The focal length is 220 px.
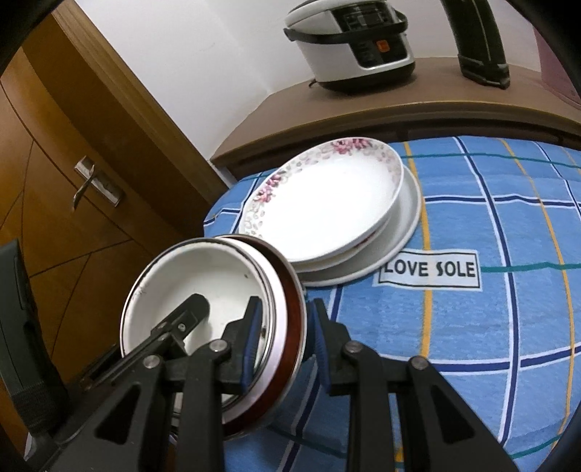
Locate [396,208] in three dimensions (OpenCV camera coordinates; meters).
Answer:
(0.112, -0.039, 0.198)

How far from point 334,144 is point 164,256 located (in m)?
0.222

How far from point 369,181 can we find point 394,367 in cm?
19.5

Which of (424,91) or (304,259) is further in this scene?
(424,91)

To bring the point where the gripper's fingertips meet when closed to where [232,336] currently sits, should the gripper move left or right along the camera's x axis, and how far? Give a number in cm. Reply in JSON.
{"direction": "left", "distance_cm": 2.2}

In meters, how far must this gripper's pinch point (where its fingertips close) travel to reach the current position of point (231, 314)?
0.044

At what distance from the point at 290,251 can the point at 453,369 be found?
0.181 metres

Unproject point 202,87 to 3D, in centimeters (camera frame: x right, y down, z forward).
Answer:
(-18.8, -37.0, 38.9)

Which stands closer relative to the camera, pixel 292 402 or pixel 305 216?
pixel 292 402

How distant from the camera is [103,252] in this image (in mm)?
391

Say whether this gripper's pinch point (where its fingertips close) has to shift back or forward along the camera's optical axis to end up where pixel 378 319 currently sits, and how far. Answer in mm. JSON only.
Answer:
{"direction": "forward", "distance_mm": 22}

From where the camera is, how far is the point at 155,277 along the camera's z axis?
136mm

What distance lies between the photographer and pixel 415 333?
0.132m

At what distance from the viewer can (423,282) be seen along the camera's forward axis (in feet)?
0.492

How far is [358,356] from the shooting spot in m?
0.071

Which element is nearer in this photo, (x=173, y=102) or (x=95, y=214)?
(x=173, y=102)

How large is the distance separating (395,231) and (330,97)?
32.6 cm

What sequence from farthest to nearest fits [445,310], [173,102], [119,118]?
[173,102] > [119,118] > [445,310]

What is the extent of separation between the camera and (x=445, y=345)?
0.115 m

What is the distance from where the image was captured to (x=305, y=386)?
0.145m

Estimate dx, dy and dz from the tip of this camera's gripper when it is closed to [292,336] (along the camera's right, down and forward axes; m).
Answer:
(0.003, 0.003, -0.036)

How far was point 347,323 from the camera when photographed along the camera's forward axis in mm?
162

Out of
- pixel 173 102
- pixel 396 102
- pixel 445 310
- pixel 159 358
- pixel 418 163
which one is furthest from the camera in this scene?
pixel 173 102

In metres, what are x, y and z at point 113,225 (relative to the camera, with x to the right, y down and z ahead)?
(-0.409, -0.054, 0.418)

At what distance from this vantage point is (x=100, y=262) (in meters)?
0.382

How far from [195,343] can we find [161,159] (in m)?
0.352

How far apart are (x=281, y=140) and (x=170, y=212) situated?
1.114 feet
